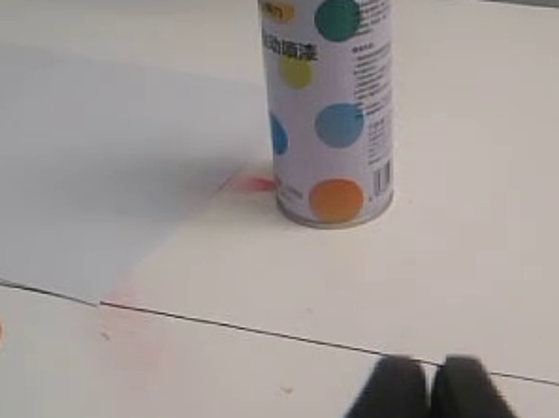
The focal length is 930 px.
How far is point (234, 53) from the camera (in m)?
0.63
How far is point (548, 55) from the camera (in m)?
0.64
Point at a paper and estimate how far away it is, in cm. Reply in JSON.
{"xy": [4, 159], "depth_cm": 51.4}
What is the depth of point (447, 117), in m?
0.56
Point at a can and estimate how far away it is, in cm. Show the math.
Location: (324, 81)
Edge pixels: (262, 44), (390, 44)
Size in the image = 390 − 262 = 128 px
Real size ≈ 5.8 cm
Distance = focal length × real size / size in the image = 930 × 5.8 / 128 = 42.1 cm
